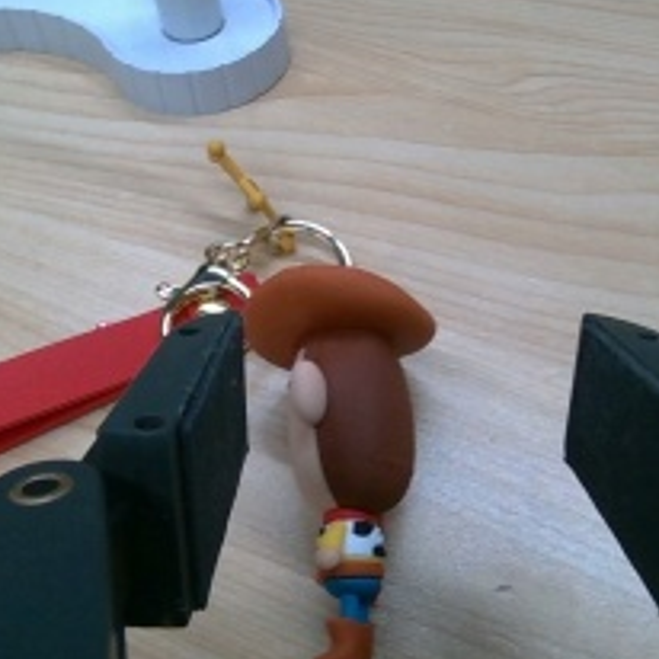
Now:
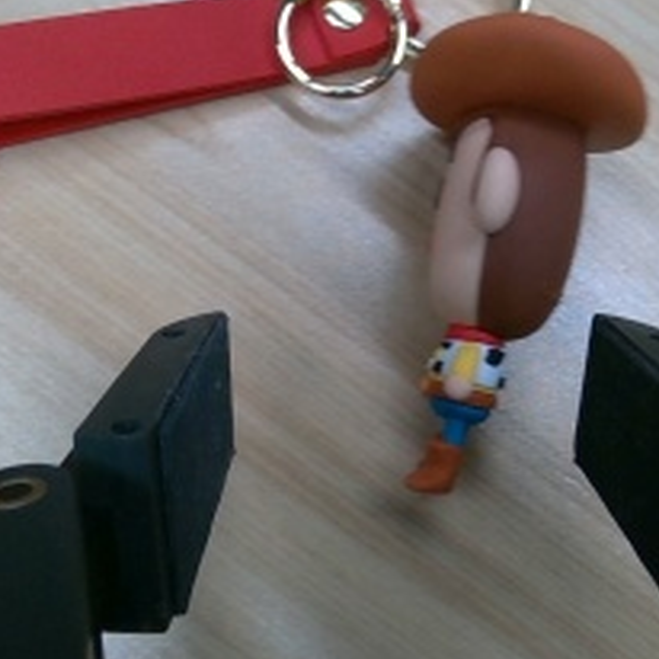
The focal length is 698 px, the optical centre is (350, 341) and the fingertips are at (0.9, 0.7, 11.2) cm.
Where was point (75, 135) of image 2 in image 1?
[15, 450]
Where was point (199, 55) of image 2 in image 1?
[106, 364]
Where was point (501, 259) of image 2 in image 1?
[333, 443]
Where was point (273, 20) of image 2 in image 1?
[159, 327]
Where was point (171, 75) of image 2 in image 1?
[89, 380]
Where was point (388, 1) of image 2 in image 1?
[243, 295]
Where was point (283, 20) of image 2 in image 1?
[165, 325]
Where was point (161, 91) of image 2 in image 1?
[84, 393]
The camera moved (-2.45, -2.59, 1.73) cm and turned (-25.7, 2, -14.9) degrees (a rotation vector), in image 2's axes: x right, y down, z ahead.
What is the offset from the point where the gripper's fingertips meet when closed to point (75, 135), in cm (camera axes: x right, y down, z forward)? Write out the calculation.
Match in image 1: (15, 450)
Lens distortion: small
Without the rotation = (15, 450) rotated by (25.7, -2, 14.9) degrees = (-13, 29)
Parallax in y = 29 - 135 = -106 px
Pixels from centre = 29 - 341 = -312 px
Depth = (focal length * move down - pixels from centre * move ahead) / parallax = (698 * (-2.59) - (-312) * 1.73) / (-106) = (-1807.82 - (-539.76)) / (-106) = -1268.06 / (-106) = 12.0 cm
Right of the camera = (x - centre x) * depth / focal length = (75 - 350) * 12.0 / 698 = -4.7 cm
Down from the camera = (y - centre y) * depth / focal length = (135 - 341) * 12.0 / 698 = -3.5 cm
Offset = (right, down, depth) - fingertips = (-4.7, -3.5, 12.0) - (0.9, 0.7, 11.2) = (-5.6, -4.2, 0.8) cm
Between the fingers? no
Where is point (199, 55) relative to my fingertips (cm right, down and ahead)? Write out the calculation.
Match in image 1: (106, 364)
Lens distortion: small
Without the rotation = (106, 364) rotated by (25.7, -2, 14.9) degrees = (95, -45)
Parallax in x = 95 - 199 = -104 px
Pixels from centre = 95 - 350 = -255 px
Depth = (focal length * move right - pixels from centre * move ahead) / parallax = (698 * (-2.45) - (-255) * 1.73) / (-104) = (-1710.1 - (-441.15)) / (-104) = -1268.95 / (-104) = 12.2 cm
Right of the camera = (x - centre x) * depth / focal length = (199 - 350) * 12.2 / 698 = -2.6 cm
Down from the camera = (y - centre y) * depth / focal length = (55 - 341) * 12.2 / 698 = -5.0 cm
Offset = (right, down, depth) - fingertips = (-2.6, -5.0, 12.2) - (0.9, 0.7, 11.2) = (-3.5, -5.7, 1.0) cm
Between the fingers? no
